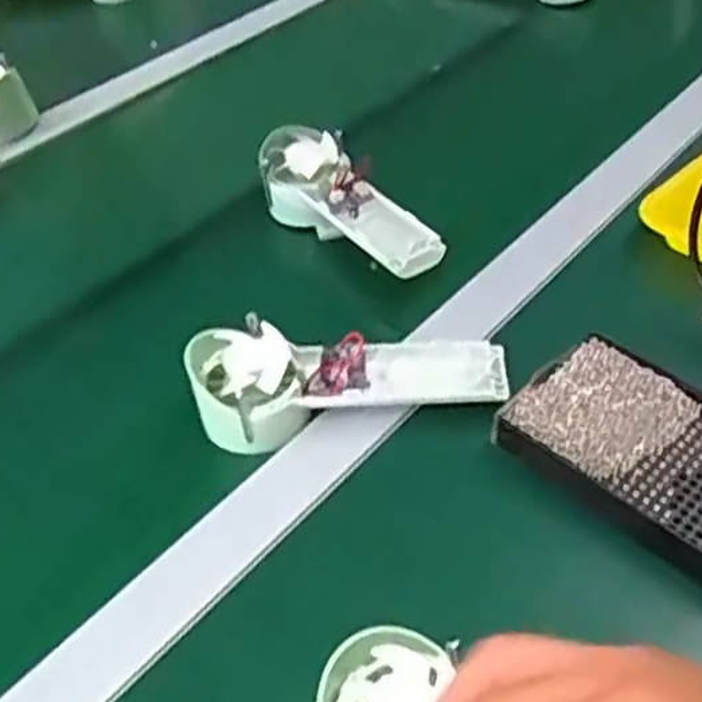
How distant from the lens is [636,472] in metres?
0.460

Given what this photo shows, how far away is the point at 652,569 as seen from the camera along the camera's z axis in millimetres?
449

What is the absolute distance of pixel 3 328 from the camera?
2.582ft

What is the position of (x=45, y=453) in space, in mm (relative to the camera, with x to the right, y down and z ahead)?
(-174, 58, 539)

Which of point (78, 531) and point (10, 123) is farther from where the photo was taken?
point (10, 123)

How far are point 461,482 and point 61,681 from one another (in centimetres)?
23.6

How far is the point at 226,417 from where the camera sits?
50.6 cm

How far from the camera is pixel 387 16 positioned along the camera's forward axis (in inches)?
41.06

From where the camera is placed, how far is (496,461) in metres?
0.498

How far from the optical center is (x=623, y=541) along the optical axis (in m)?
0.458

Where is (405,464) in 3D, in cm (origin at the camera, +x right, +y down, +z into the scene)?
(3.1, 6.4, 51.2)

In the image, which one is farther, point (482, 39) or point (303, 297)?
point (482, 39)

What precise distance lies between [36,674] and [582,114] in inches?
30.36

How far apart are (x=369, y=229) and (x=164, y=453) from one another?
0.195 metres

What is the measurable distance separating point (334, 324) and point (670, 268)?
233 millimetres

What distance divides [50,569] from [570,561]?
0.946 feet

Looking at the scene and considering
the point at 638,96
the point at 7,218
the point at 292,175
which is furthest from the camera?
the point at 638,96

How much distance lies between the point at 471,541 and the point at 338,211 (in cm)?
24.9

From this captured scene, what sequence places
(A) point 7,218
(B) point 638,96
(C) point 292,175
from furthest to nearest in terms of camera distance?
(B) point 638,96
(A) point 7,218
(C) point 292,175

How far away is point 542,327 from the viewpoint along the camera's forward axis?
21.86 inches

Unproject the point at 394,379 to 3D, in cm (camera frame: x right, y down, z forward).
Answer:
(2.5, 1.6, 52.0)

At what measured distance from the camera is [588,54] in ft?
3.040

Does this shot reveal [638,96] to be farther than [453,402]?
Yes
